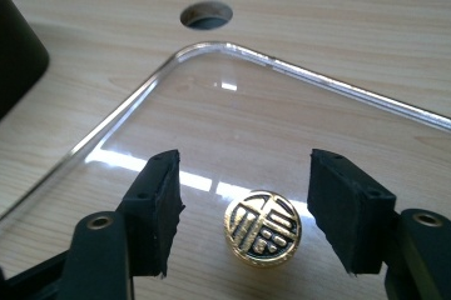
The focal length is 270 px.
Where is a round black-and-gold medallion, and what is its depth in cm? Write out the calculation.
Pixel: (263, 221)
Endpoints: (263, 191), (263, 266)
Size in pixels = 266 - 191 = 75 px
Real size ≈ 3.5 cm
Distance = focal length × real size / size in pixels = 270 × 3.5 / 75 = 12.6 cm
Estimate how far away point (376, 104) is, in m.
0.186
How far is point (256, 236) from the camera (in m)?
0.127
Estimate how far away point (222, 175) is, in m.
0.163
